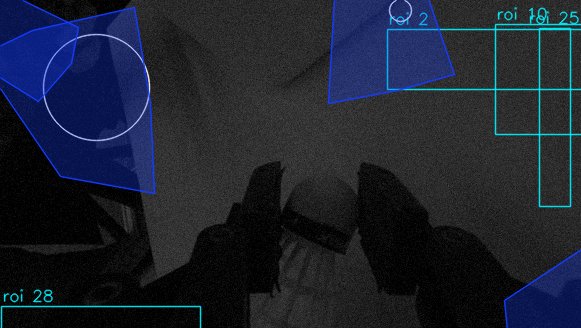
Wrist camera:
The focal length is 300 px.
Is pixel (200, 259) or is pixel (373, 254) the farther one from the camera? pixel (373, 254)
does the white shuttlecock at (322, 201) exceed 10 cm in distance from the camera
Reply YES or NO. NO.
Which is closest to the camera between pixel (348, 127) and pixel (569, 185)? pixel (569, 185)
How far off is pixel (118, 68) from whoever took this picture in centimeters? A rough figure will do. 35
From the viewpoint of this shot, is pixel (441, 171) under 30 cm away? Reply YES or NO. YES.
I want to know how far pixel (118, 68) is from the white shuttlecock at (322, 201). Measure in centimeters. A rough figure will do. 36
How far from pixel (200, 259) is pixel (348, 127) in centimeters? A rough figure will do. 13
